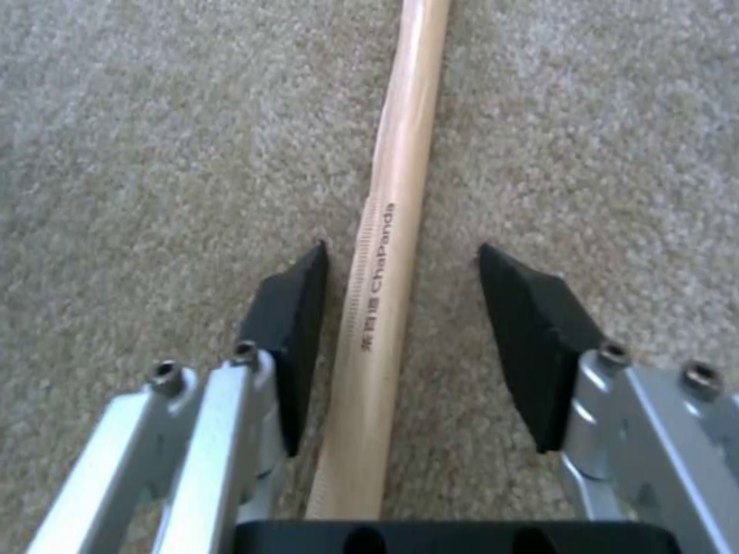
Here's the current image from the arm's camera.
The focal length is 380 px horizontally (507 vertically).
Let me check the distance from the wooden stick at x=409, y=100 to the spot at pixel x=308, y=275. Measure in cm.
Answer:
6.5 cm.
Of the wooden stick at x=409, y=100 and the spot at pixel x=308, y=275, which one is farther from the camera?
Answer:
The wooden stick at x=409, y=100.
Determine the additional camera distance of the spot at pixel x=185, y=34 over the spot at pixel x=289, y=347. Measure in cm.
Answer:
8.8 cm.
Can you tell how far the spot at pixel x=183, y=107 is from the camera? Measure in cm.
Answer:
16.3 cm.
